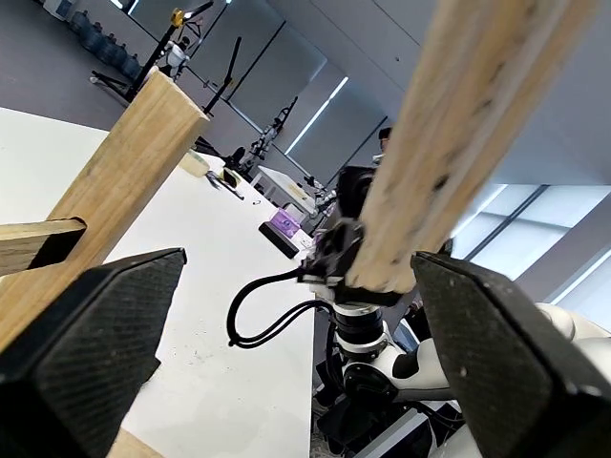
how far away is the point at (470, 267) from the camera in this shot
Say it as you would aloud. seventy-three millimetres
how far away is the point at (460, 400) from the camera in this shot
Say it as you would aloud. seventy-two millimetres
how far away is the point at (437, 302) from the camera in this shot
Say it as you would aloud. eighty-three millimetres
